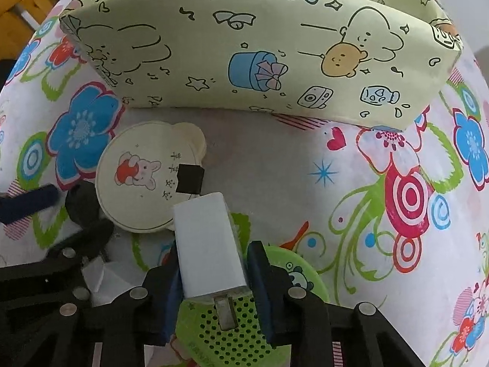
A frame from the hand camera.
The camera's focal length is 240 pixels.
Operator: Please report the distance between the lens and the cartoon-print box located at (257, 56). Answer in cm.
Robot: Approx. 9.2 cm
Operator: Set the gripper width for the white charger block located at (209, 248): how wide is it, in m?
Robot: Approx. 0.025 m
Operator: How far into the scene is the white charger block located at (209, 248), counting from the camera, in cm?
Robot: Approx. 9.5 cm
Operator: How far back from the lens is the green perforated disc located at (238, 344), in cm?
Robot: Approx. 11.5 cm
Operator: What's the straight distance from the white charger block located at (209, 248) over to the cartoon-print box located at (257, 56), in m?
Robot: Approx. 0.086 m
